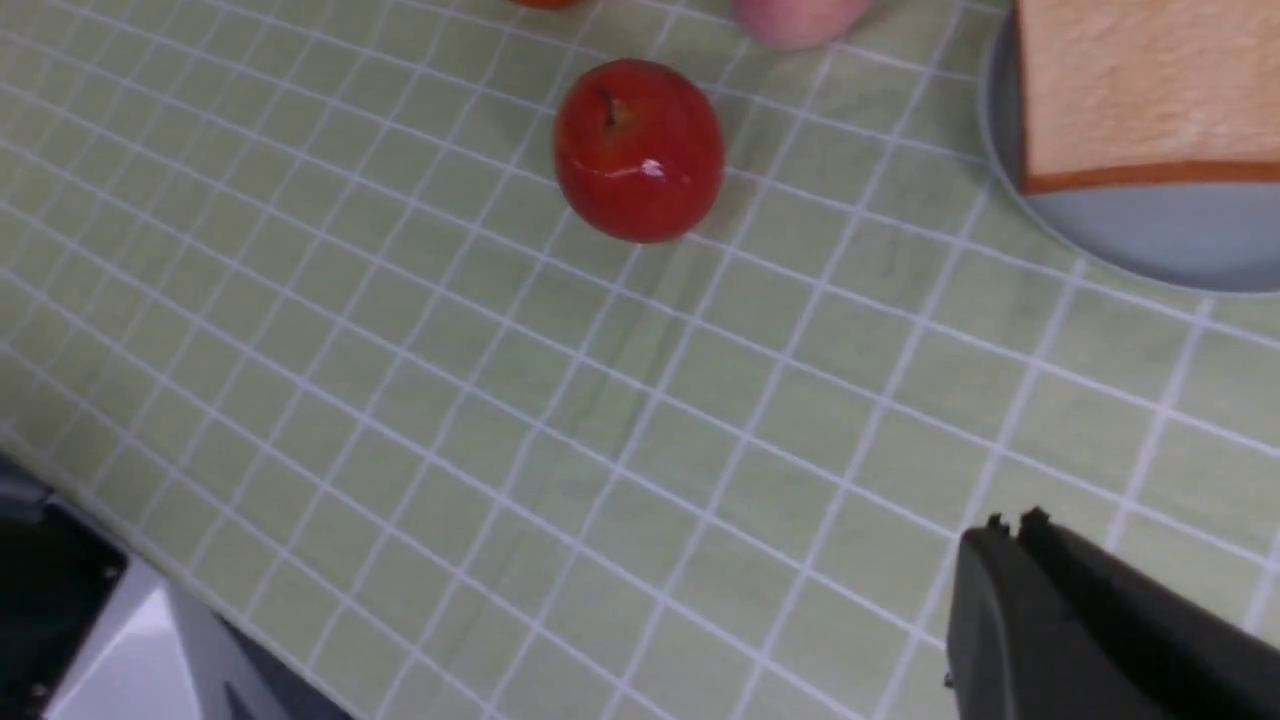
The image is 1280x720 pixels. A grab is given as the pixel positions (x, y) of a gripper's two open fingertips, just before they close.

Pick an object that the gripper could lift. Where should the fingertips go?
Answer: [[560, 209], [720, 96]]

